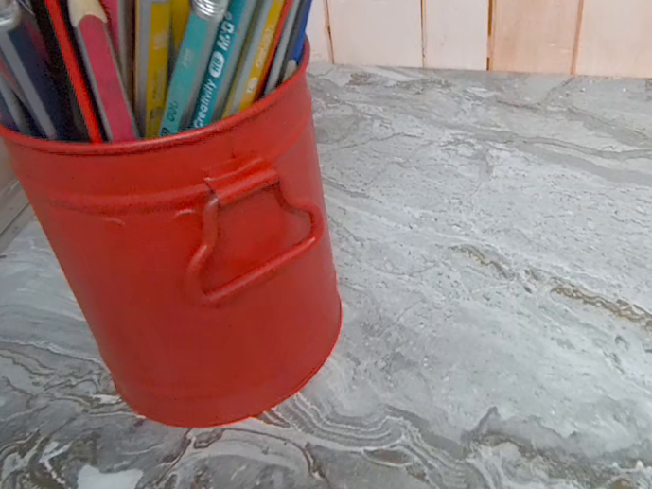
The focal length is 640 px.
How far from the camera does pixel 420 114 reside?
385 millimetres

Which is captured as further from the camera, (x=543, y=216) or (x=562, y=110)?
(x=562, y=110)

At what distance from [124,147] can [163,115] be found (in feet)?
0.04

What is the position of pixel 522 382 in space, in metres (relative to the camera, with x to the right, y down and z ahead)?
(0.077, 0.050, 0.240)

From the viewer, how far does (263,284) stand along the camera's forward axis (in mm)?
216

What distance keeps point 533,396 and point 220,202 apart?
13.3cm

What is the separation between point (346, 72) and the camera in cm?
43.3

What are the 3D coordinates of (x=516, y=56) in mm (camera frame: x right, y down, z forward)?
(138, -128, 438)

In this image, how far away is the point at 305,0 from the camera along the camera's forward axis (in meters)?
0.18

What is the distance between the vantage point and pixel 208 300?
0.21 m

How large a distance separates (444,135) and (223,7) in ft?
0.76

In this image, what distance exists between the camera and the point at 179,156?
18.2cm

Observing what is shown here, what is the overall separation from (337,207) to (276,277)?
0.12 m

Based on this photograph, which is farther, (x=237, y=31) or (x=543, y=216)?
(x=543, y=216)

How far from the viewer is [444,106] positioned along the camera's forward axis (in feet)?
1.28

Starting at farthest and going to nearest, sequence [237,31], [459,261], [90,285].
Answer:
1. [459,261]
2. [90,285]
3. [237,31]

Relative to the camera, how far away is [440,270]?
11.38 inches

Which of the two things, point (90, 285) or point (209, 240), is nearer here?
point (209, 240)

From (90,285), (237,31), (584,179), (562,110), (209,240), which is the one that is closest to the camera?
(237,31)

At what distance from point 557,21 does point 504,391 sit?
28.4cm

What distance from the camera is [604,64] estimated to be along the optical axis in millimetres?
425

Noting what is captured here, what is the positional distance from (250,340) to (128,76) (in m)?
0.09

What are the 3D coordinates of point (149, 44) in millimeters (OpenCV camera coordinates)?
(-40, -45, 164)
